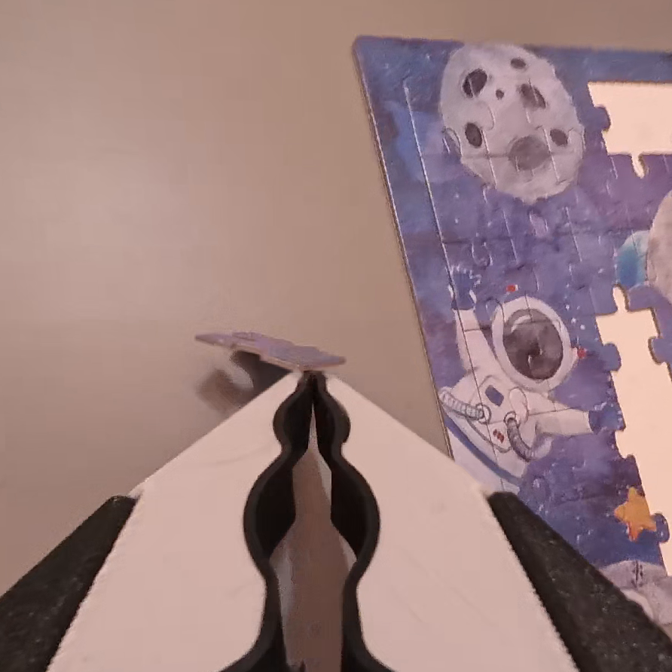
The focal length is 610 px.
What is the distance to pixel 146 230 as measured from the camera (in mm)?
182

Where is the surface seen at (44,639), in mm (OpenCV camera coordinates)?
(-35, 36, 66)

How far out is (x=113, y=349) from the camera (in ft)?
0.547

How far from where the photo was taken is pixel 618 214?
0.243 m

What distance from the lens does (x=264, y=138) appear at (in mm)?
205

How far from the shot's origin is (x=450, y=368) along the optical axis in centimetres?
19.9

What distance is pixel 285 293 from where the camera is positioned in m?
0.189

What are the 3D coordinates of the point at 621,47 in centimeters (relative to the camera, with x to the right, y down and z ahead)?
(11.5, -11.3, 27.2)

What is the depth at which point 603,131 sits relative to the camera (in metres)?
0.255

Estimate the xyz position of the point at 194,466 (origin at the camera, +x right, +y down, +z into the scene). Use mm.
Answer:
(-24, 22, 99)

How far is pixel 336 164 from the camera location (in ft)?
0.690

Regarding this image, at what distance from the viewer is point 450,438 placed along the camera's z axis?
0.625 ft
